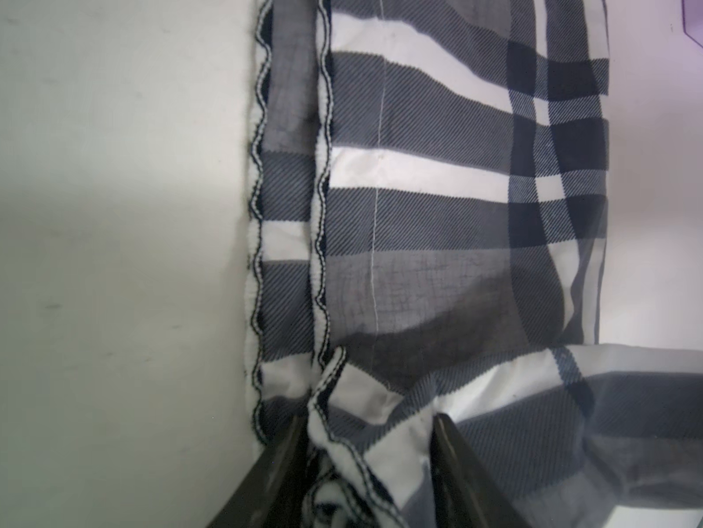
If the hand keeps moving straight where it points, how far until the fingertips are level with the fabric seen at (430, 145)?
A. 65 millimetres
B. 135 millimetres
A
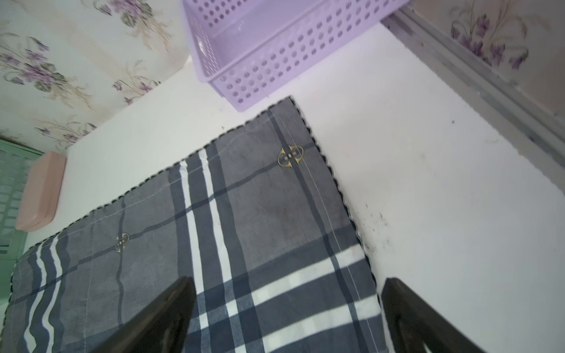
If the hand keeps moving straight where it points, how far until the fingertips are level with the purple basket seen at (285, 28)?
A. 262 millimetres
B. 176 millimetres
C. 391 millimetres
A
